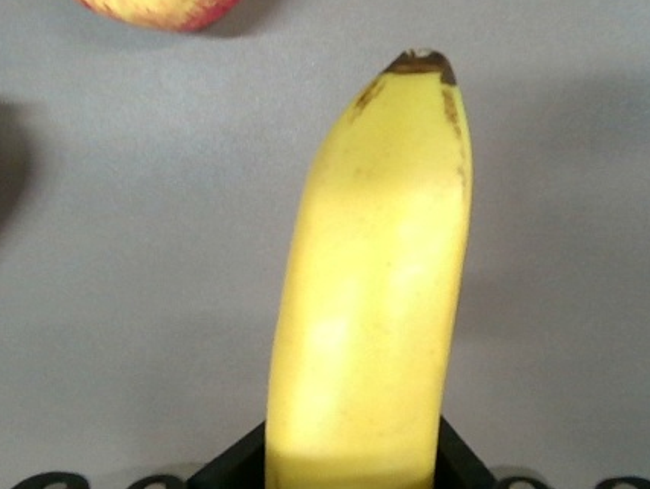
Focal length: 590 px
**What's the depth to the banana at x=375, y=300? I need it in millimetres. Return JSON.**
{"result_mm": 108}

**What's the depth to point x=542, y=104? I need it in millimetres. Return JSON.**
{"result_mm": 235}

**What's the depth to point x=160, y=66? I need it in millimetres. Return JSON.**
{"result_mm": 262}

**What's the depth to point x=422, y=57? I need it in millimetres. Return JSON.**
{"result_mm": 117}

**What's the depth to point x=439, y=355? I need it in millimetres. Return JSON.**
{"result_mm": 112}

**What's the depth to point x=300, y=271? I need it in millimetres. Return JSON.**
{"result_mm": 113}

